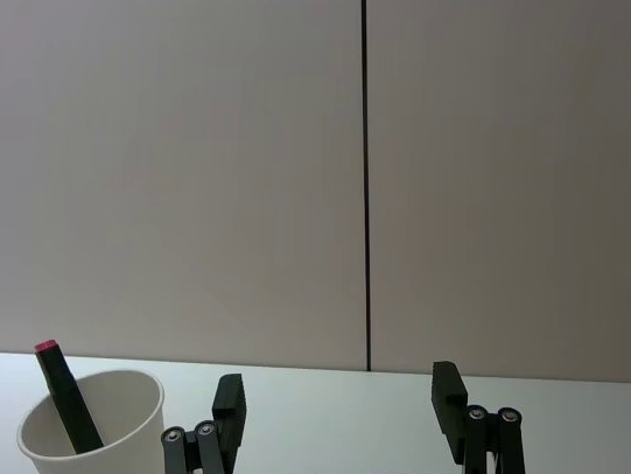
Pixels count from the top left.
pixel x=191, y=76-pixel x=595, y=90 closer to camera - pixel x=595, y=90
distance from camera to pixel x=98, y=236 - 493 millimeters
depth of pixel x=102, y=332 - 542 millimeters
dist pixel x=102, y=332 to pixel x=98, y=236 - 124 millimeters
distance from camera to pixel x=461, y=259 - 430 millimeters
